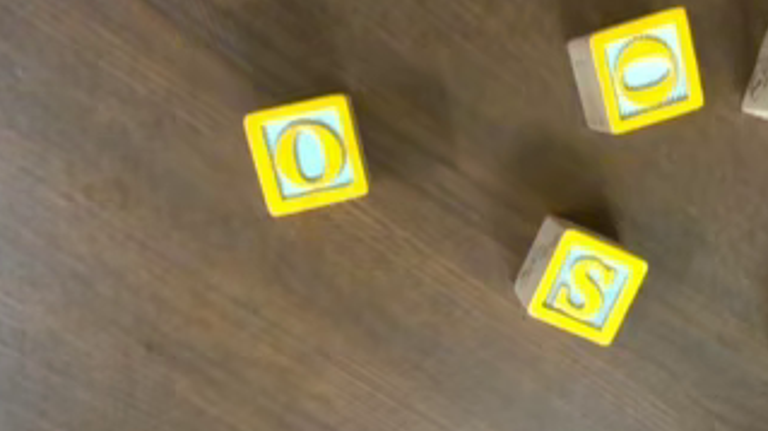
Set the gripper width for the yellow-faced wooden cube at (583, 275): how wide is it? Report lengths in inches. Number only. 1.4
Is the breadth of the yellow cube at (304, 145) smaller than 2.9 inches? (yes/no) yes
Any idea how far the yellow cube at (304, 145) is from the yellow-faced wooden cube at (583, 275)? Report lengths in inches. Number only. 3.7
